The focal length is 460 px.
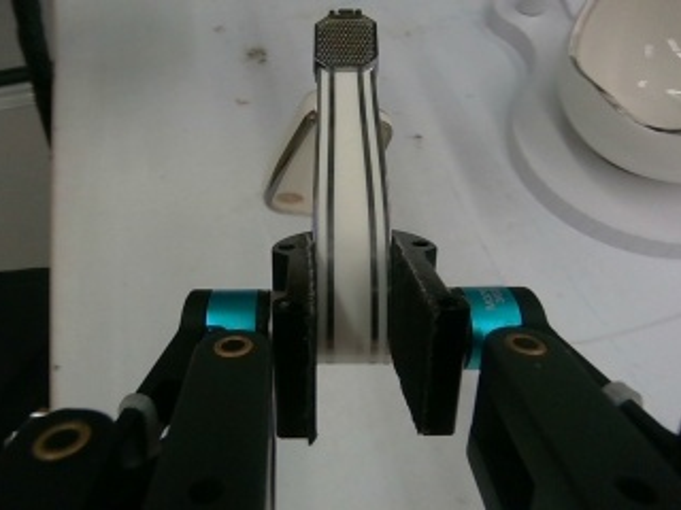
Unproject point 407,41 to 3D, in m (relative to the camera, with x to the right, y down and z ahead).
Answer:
(0.055, -0.177, 0.386)

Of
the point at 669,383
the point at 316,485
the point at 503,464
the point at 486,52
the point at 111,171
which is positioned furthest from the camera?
the point at 486,52

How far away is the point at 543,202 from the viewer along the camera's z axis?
30.2cm

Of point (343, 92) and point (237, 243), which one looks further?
point (237, 243)

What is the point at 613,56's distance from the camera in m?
0.29

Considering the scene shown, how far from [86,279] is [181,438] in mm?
272

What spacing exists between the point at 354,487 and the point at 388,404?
0.142ft

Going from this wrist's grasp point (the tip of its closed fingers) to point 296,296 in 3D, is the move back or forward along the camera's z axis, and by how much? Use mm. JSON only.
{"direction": "back", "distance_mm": 38}

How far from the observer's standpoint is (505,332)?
0.227 feet

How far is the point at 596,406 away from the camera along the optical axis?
56 mm

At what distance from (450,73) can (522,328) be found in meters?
0.34

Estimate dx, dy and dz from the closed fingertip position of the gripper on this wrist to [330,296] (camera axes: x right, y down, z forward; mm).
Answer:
(-1, 1, -25)

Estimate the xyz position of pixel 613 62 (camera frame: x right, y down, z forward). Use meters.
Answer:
(0.166, -0.118, 0.296)

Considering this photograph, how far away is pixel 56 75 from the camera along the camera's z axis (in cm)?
37.6

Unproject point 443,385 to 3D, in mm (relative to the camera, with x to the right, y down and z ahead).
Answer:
(16, 21, 76)

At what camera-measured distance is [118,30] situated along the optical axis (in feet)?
1.32

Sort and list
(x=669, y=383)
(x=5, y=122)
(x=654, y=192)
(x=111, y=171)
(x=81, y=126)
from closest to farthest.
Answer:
(x=669, y=383) < (x=654, y=192) < (x=111, y=171) < (x=81, y=126) < (x=5, y=122)

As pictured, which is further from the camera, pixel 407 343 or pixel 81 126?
pixel 81 126

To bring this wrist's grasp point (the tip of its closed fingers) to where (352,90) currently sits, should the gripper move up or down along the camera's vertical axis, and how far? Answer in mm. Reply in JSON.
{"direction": "up", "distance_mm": 41}

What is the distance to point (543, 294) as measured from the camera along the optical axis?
10.78 inches

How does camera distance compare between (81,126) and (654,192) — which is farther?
(81,126)

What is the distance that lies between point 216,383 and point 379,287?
0.04 metres

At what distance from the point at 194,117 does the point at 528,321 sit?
0.33 m

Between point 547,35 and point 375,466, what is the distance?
1.102ft

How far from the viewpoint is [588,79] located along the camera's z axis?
0.26m

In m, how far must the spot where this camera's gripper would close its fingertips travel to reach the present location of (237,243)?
0.19

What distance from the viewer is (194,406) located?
0.05m
